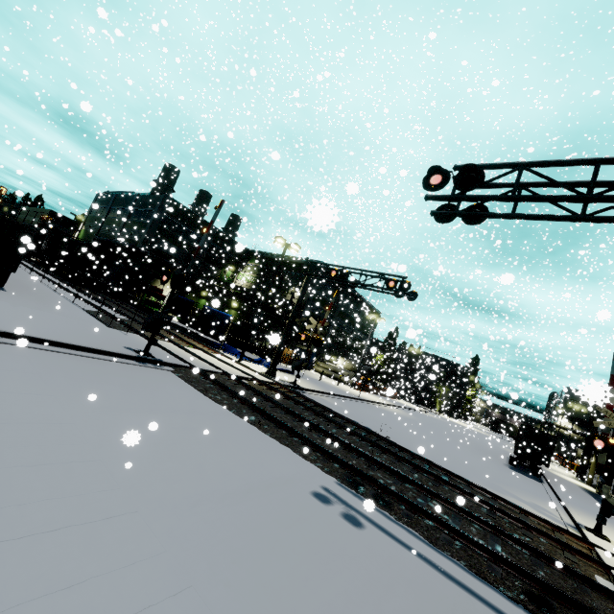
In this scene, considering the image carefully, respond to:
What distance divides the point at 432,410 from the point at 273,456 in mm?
69028

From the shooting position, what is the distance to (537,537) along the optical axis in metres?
9.67

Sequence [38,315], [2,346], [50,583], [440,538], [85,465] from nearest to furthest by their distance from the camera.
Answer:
1. [50,583]
2. [85,465]
3. [440,538]
4. [2,346]
5. [38,315]

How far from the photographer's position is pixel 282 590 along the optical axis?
397 centimetres

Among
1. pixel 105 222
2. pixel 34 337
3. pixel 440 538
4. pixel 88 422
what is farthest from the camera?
pixel 105 222

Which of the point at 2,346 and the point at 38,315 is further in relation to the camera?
the point at 38,315

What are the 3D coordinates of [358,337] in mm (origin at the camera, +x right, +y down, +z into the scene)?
(9692, 5706, 57969)

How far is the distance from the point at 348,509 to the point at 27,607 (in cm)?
571

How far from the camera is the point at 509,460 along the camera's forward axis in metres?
26.6

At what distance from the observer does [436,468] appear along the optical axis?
45.2 ft

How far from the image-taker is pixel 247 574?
400 cm

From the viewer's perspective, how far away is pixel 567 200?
666 centimetres

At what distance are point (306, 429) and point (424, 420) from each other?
30.5 metres

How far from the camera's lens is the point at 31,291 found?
68.2ft

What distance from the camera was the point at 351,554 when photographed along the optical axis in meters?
5.28

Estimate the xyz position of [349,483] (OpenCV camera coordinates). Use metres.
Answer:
(1.16, 4.80, 8.37)

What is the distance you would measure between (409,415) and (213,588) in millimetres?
35960

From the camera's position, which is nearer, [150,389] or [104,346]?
[150,389]

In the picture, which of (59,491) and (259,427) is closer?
(59,491)

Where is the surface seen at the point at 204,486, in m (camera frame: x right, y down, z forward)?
(-1.87, 3.29, 5.62)

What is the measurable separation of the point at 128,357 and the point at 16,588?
10.3 m

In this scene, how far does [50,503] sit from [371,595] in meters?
4.61

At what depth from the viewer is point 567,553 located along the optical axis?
29.9 feet
